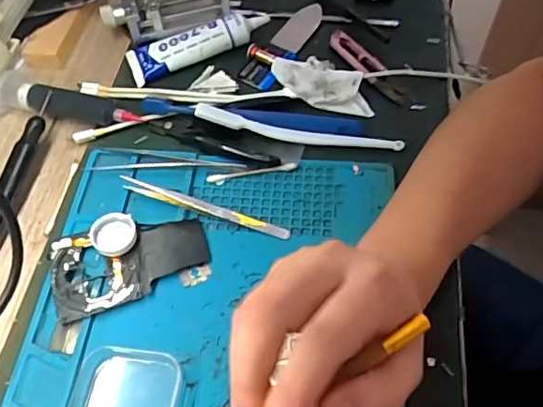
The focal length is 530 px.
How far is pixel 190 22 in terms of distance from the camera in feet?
1.623

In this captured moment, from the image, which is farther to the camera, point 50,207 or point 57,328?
point 50,207

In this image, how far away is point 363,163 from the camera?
0.420 metres

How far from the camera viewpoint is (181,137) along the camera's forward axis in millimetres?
439

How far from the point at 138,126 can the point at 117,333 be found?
18.1 cm

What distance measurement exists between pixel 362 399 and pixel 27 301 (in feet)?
0.835

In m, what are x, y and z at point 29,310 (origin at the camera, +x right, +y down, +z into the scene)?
(-0.167, 0.074, 0.363)

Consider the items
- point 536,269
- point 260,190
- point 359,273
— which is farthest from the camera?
point 536,269

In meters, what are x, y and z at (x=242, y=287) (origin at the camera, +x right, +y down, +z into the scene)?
(-0.020, 0.059, 0.371)

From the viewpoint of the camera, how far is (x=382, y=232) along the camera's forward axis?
32.5 centimetres

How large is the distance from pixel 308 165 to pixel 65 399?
0.238 meters

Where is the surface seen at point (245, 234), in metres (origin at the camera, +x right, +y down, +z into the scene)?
(-0.019, 0.023, 0.390)

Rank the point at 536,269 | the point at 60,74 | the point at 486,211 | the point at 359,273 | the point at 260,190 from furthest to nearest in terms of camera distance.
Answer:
the point at 536,269 → the point at 60,74 → the point at 260,190 → the point at 486,211 → the point at 359,273

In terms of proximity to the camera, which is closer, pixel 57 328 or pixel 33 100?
pixel 57 328

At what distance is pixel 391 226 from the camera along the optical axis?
32.8 cm

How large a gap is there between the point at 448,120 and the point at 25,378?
1.113 ft

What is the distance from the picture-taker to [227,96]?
46.0 cm

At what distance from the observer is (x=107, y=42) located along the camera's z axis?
51.8 centimetres

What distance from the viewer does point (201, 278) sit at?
37.3 cm

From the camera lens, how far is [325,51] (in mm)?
497

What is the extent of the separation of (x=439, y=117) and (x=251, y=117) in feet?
0.524

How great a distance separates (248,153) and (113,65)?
18.8 centimetres

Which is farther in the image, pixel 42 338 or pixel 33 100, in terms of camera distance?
pixel 33 100
